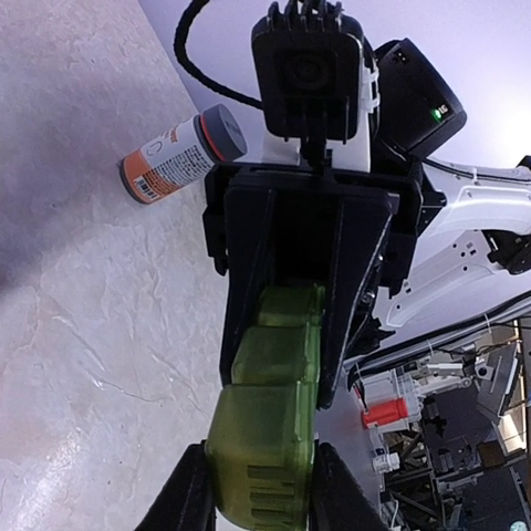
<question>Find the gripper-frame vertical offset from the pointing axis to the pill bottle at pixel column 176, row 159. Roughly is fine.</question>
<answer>up by 3 centimeters</answer>
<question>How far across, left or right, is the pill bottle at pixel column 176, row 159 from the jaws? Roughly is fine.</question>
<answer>left by 7 centimeters</answer>
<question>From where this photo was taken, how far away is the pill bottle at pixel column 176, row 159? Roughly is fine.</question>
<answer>32 centimeters</answer>
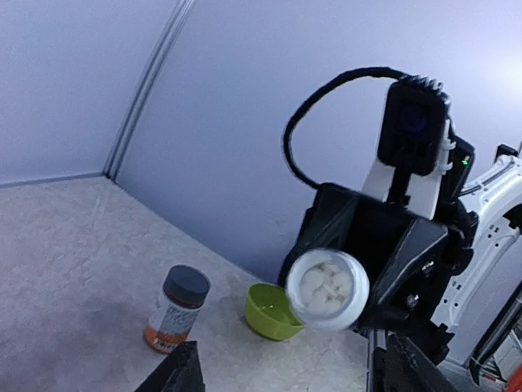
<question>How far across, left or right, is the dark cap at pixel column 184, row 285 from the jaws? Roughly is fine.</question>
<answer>left by 12 centimeters</answer>
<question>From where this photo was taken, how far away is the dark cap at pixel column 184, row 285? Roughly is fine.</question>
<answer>37 centimeters</answer>
